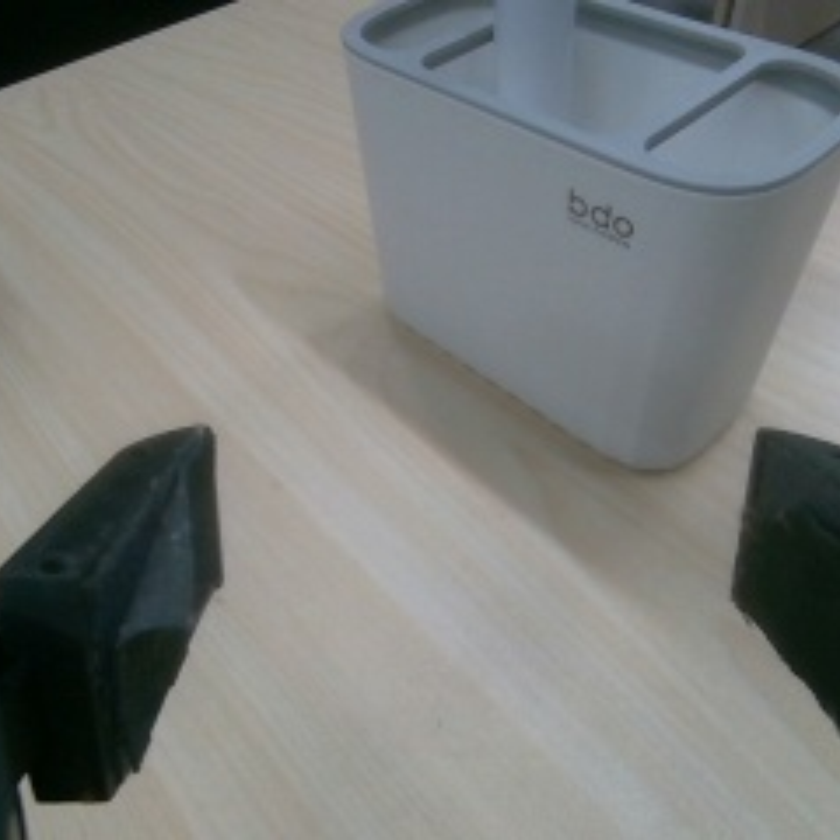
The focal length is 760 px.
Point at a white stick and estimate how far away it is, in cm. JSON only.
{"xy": [551, 57], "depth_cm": 22.6}
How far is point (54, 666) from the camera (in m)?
0.07
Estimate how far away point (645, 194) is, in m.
0.18
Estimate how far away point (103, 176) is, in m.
0.40
